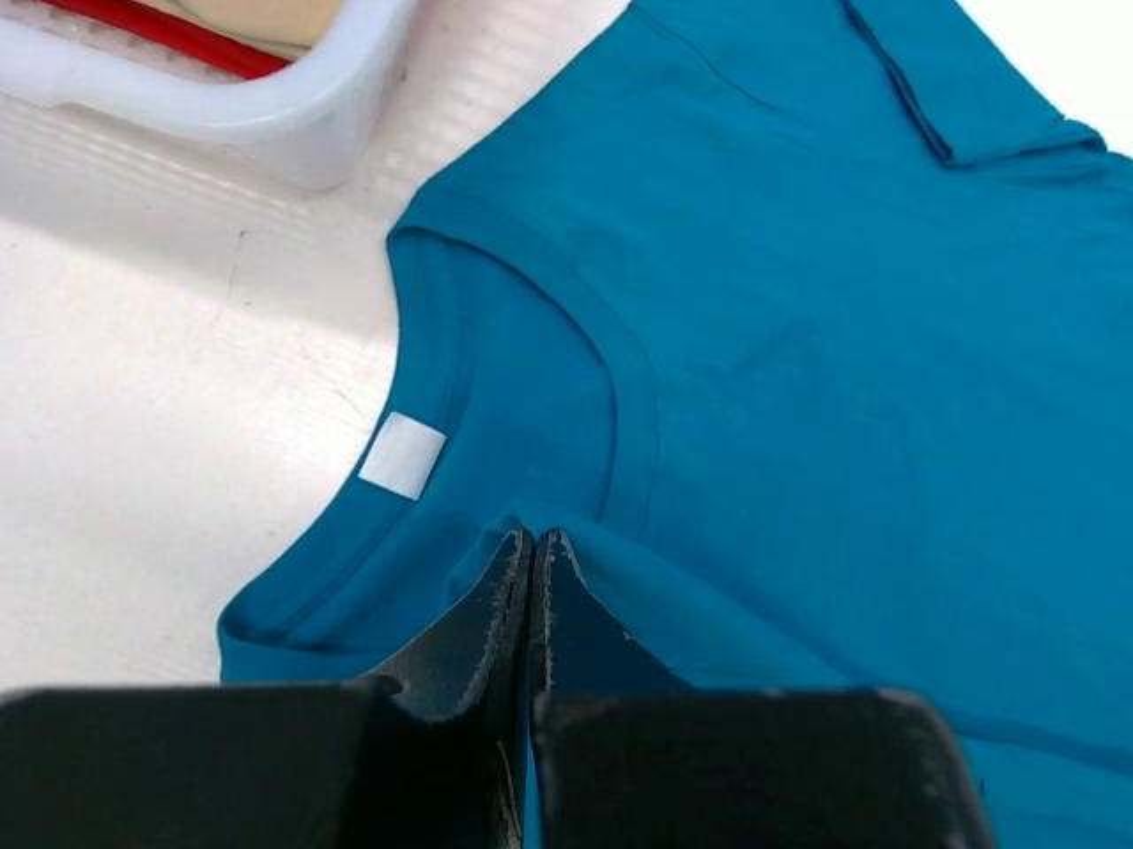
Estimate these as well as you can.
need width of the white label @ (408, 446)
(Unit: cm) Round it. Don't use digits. two centimetres
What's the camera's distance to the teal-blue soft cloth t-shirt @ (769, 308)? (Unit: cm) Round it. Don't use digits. twenty-seven centimetres
